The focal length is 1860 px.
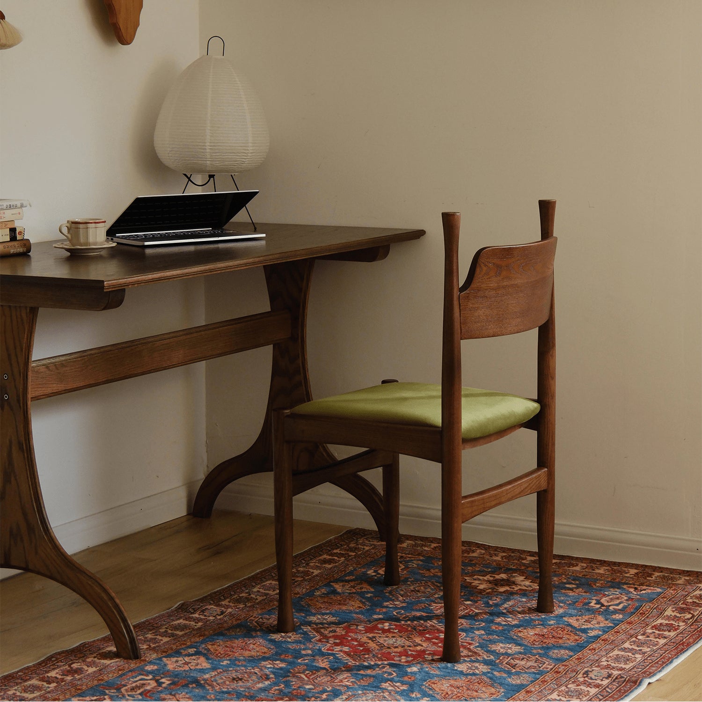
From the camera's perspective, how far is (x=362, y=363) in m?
5.67

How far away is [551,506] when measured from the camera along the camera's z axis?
439cm

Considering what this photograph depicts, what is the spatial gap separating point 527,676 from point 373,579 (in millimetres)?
1112

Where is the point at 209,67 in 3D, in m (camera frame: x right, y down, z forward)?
(-0.40, -0.81, 5.29)

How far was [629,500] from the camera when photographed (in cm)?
505

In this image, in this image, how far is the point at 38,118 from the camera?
4.82m

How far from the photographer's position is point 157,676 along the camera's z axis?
3.75m

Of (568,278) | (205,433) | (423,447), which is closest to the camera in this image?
(423,447)

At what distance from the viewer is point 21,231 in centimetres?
437

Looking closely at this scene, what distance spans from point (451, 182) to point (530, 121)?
34cm

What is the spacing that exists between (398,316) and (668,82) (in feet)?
3.88

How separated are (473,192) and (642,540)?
3.53 ft

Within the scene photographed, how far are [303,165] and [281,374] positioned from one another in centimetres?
65

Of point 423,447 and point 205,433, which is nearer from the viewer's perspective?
point 423,447

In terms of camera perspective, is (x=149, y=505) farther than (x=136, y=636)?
Yes

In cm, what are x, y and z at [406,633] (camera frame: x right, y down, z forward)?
(12, 63, 413)

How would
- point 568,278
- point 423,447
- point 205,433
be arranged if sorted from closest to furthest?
point 423,447, point 568,278, point 205,433

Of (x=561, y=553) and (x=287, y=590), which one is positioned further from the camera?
(x=561, y=553)

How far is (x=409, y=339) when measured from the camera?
18.0 feet

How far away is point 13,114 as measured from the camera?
4681mm

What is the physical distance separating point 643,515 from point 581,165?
0.96 metres

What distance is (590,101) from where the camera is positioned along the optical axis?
4911 millimetres

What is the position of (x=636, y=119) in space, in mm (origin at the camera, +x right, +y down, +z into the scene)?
(740, -599, 4820)
